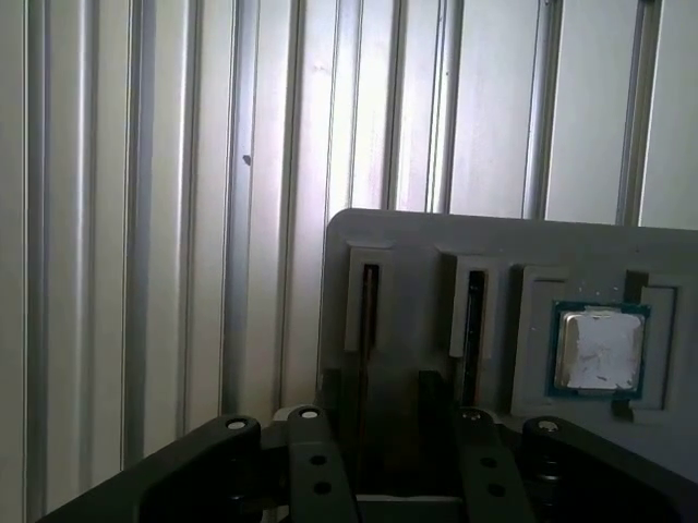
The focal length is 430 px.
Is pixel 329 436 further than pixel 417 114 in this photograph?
No

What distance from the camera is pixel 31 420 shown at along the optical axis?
0.177 m

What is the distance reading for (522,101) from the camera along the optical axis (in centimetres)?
17.0

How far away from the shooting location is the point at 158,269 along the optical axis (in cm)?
17.3

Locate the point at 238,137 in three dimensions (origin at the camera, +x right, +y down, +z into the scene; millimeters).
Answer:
(-44, -51, 170)

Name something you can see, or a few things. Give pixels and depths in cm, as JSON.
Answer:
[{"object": "grey parts holder", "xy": [414, 233], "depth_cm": 16.4}, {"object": "square silver processor", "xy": [597, 349], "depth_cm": 15.8}]

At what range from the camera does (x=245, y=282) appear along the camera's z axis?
17.4 cm

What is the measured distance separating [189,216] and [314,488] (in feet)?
0.407

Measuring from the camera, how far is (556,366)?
0.160 meters

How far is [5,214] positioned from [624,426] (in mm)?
262

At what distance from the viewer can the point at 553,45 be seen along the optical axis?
170mm

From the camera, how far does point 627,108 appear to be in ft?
0.560

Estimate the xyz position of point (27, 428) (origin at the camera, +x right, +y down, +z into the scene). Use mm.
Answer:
(-134, 68, 177)

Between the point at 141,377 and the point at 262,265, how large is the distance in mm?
69

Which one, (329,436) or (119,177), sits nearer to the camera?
(329,436)

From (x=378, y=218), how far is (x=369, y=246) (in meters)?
0.012

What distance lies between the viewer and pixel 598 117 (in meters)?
0.171

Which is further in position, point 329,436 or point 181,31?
point 181,31
